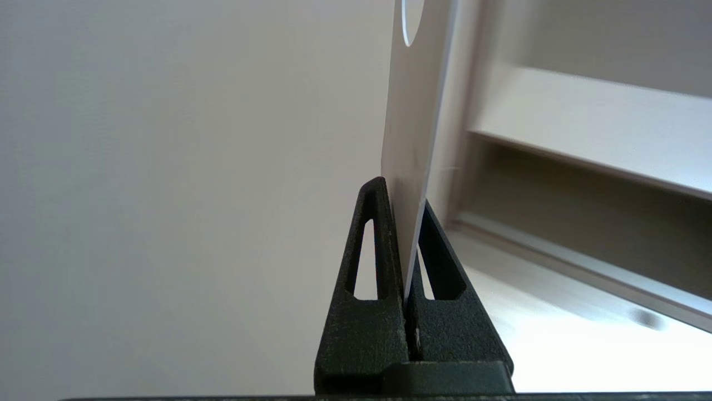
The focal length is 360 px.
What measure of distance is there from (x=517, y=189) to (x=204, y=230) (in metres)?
1.202

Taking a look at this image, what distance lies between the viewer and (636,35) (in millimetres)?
1044

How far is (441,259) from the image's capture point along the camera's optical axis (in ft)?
0.324

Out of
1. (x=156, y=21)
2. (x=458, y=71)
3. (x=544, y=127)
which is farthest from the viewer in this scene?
(x=544, y=127)

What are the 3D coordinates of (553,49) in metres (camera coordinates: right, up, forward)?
(0.645, 0.509, 1.177)

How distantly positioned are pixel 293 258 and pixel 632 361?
3.105 feet

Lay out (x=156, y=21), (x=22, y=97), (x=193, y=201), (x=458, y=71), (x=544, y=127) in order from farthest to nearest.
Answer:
(x=544, y=127), (x=458, y=71), (x=193, y=201), (x=156, y=21), (x=22, y=97)

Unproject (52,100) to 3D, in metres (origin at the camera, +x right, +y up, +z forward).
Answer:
(-0.163, 0.057, 0.194)

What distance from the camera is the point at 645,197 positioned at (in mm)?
1228

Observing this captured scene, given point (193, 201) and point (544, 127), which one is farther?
point (544, 127)

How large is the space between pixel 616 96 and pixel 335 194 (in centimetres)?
105.1

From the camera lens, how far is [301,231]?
1.505ft

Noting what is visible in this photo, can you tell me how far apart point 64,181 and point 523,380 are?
100.0cm

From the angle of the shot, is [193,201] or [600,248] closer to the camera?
[193,201]

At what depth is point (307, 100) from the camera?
0.385 metres

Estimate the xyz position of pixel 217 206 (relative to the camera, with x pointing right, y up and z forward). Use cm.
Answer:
(-12.2, 0.0, 32.2)

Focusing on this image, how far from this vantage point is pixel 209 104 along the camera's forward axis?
0.281 m

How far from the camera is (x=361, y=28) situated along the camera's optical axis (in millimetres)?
430

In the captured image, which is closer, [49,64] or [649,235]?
[49,64]

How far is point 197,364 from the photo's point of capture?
0.364m

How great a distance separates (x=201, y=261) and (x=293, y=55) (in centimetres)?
20.9

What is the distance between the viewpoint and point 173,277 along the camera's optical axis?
11.94 inches

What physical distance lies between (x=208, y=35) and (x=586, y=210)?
1.287m
